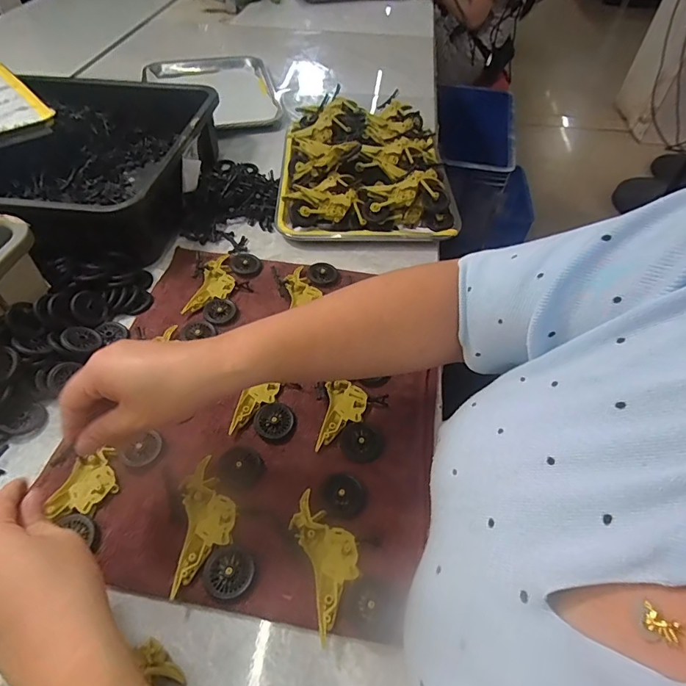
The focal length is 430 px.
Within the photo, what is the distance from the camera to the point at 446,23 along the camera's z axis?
5.406 feet

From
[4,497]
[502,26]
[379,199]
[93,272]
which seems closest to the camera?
[4,497]

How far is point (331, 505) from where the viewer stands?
1.183ft

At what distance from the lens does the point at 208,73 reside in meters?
0.988

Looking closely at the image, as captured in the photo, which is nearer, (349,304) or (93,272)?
(349,304)

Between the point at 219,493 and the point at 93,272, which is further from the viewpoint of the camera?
the point at 93,272

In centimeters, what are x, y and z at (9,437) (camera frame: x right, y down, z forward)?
(-31.4, 8.9, 40.8)

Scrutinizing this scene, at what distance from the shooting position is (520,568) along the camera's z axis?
0.720ft

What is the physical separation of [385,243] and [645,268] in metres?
0.398

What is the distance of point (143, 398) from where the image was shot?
0.283 meters

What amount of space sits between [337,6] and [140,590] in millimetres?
1695

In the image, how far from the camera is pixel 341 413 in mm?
422

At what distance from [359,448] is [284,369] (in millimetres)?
135

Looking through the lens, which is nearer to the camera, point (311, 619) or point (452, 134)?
point (311, 619)

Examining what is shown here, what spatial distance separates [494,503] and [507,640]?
0.215 feet

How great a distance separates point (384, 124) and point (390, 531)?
0.668 m

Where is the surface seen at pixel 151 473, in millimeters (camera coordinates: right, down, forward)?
(-168, 115, 381)

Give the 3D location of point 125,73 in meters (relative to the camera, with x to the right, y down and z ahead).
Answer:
(-0.543, -0.671, 1.079)

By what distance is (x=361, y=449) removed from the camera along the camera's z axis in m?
0.400

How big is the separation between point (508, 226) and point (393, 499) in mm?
1391

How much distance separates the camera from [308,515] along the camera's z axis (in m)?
0.355

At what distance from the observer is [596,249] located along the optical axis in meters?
0.245

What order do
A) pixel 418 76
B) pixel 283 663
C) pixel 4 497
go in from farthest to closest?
pixel 418 76
pixel 283 663
pixel 4 497
